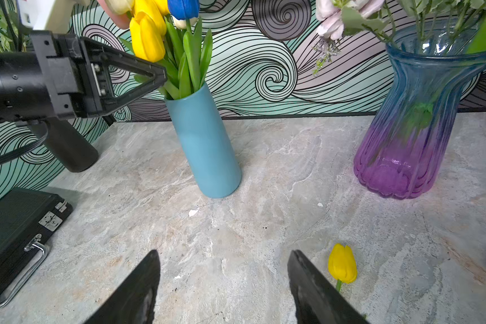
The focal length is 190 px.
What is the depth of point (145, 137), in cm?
68.1
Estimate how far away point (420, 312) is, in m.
0.23
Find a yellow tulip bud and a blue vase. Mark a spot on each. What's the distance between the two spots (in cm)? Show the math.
Yellow tulip bud: at (341, 262), depth: about 25.9 cm
Blue vase: at (197, 120), depth: about 29.3 cm
Gap across the image: about 27.5 cm
Depth gap = 29.3 - 25.9 = 3.4 cm
Distance = sqrt(gap across the image^2 + depth gap^2) = sqrt(27.5^2 + 3.4^2) = 27.7 cm
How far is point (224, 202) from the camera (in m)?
0.41
